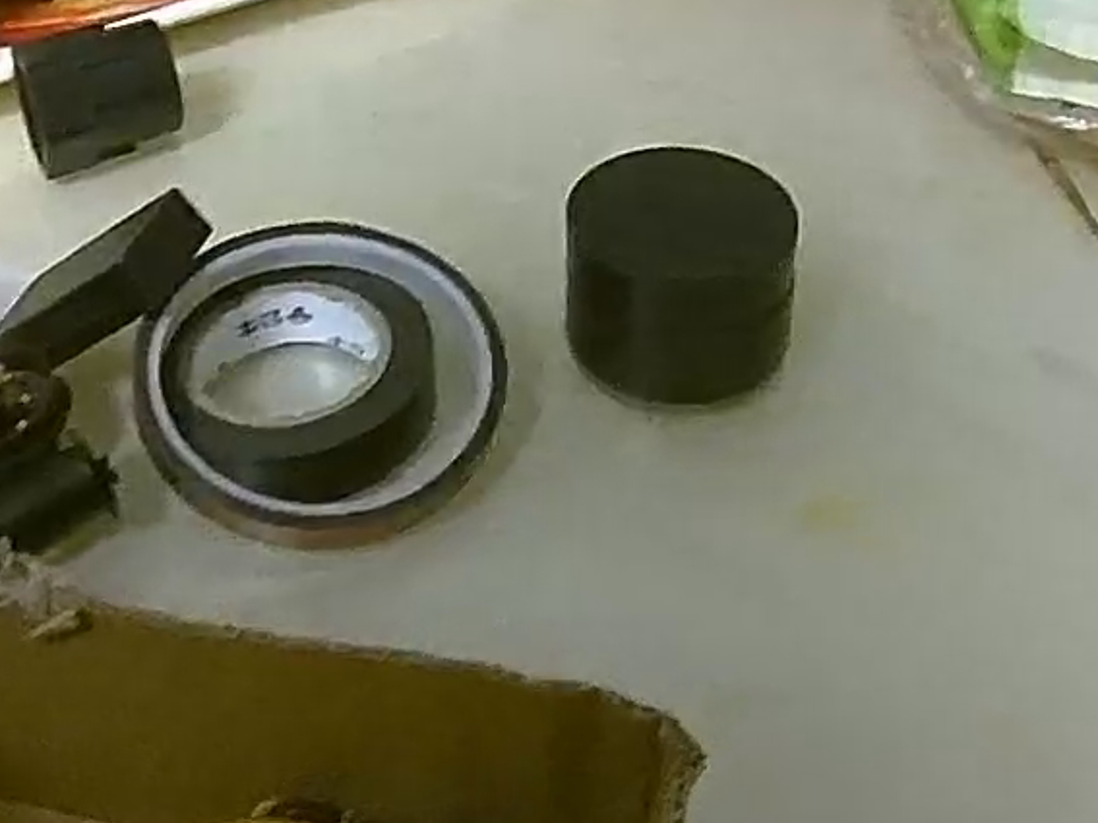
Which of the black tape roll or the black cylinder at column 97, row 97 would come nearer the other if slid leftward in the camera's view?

the black tape roll

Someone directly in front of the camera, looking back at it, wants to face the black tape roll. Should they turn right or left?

right

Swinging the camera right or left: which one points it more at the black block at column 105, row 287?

left

